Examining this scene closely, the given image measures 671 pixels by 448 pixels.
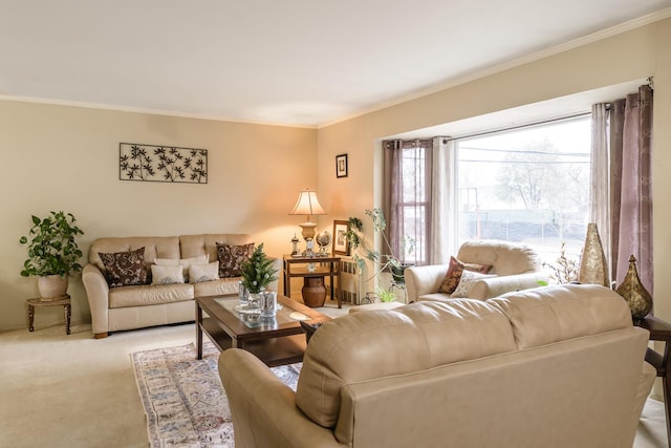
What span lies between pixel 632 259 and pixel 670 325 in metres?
0.39

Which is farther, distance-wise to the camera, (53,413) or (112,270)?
(112,270)

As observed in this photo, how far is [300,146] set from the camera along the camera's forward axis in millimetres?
6422

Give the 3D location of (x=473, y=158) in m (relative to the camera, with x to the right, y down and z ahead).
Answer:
(1.53, -0.72, 4.94)

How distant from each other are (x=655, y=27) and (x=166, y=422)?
3846mm

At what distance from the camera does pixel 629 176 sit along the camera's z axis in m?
3.18

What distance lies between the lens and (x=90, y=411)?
108 inches

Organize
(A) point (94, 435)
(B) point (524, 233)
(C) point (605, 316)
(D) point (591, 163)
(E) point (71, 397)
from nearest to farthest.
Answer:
(C) point (605, 316)
(A) point (94, 435)
(E) point (71, 397)
(D) point (591, 163)
(B) point (524, 233)

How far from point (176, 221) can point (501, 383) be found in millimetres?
4994

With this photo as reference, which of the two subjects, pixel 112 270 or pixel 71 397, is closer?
pixel 71 397

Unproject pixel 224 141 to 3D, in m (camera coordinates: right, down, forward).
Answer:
(-1.46, -1.09, 5.88)

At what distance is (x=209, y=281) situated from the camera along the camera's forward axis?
491cm

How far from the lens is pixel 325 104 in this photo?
517 cm

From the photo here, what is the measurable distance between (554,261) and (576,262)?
0.26 m

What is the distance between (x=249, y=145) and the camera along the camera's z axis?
6043mm

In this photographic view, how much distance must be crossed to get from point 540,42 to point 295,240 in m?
3.70

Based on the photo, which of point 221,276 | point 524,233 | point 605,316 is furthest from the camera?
point 221,276

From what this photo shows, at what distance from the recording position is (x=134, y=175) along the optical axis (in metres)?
5.33

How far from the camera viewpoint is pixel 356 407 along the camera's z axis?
1055 mm

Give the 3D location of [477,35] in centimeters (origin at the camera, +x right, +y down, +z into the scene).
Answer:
(100, -132, 312)

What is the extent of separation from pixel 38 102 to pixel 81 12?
2663 millimetres

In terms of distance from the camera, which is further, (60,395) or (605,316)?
(60,395)

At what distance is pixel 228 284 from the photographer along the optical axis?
488 centimetres
